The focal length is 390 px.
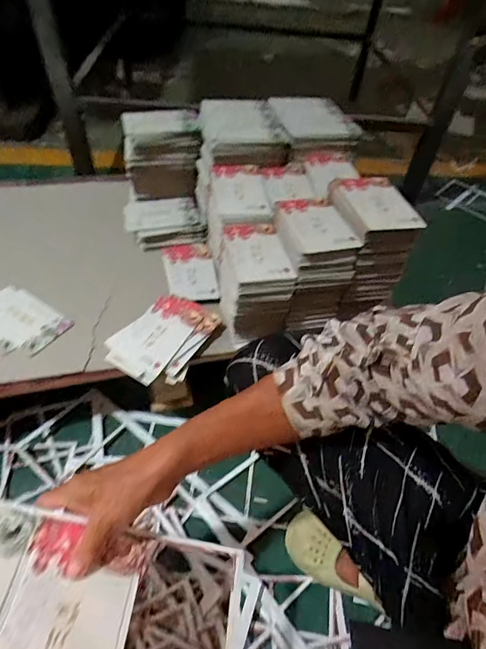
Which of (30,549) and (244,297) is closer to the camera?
(30,549)

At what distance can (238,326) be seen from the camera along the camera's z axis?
633 millimetres

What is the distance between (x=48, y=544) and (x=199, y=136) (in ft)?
2.28

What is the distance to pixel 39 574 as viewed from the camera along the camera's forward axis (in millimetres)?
321

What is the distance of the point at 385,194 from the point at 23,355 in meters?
0.62

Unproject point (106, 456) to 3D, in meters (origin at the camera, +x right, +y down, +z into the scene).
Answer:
(-0.231, 0.222, 0.655)

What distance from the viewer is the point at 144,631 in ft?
1.62

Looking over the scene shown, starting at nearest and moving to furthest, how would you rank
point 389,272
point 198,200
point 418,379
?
1. point 418,379
2. point 389,272
3. point 198,200

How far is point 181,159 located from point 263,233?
12.11 inches

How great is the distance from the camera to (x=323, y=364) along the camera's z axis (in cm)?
35.4

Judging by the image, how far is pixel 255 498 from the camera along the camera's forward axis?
649mm

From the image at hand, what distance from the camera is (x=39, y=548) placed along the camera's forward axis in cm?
33.2

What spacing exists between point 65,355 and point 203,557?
1.255 ft

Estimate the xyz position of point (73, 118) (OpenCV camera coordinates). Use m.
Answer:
(-0.457, -0.555, 1.047)

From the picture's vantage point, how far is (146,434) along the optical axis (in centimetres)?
69.5

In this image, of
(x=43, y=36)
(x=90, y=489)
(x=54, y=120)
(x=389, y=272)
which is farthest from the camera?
(x=54, y=120)

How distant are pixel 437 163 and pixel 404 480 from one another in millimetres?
1274

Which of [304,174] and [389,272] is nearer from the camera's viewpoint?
[389,272]

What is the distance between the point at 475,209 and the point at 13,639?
1.49 m

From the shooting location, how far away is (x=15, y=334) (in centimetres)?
65.5

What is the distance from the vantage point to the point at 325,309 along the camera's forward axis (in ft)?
2.08

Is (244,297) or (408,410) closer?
(408,410)

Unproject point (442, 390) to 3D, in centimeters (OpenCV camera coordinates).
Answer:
(14.5, 4.8, 28.2)
